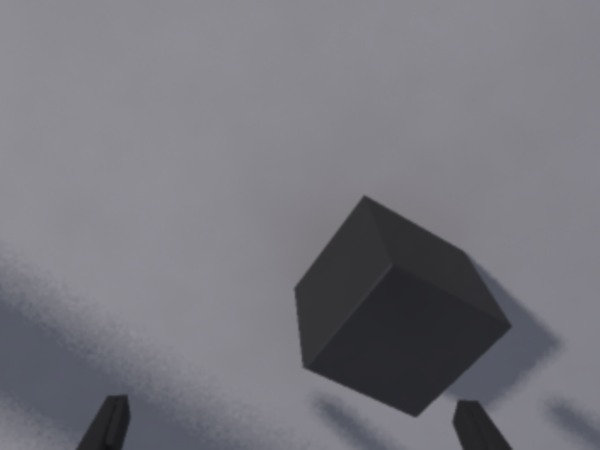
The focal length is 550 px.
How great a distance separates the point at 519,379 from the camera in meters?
0.246

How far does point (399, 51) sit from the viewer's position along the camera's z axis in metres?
0.175

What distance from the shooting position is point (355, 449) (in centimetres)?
26.2

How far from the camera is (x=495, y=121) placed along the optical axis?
18.9 centimetres

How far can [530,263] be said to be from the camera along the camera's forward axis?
0.712ft

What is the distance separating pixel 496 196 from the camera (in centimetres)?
20.2

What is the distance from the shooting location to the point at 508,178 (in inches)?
7.83

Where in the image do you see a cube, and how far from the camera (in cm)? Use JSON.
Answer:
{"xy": [394, 311], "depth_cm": 16.5}

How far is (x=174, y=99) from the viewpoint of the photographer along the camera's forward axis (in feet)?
0.579
